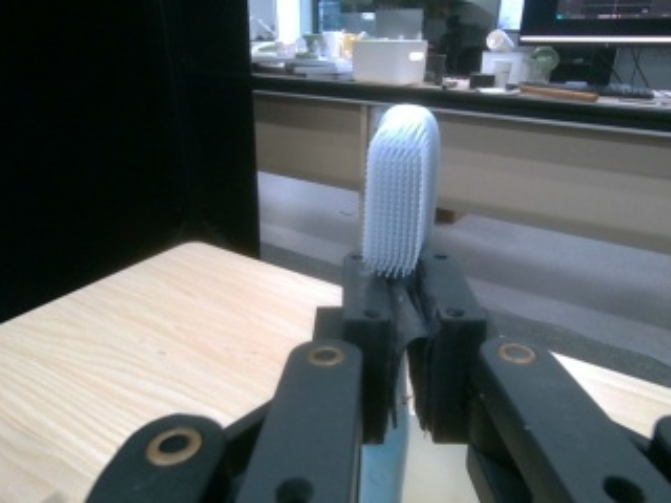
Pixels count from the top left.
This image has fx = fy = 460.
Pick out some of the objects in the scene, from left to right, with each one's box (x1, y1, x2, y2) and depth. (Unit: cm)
1. white box: [352, 40, 428, 86], 155.5 cm
2. white box: [480, 50, 528, 84], 166.2 cm
3. black keyboard: [524, 82, 654, 101], 138.9 cm

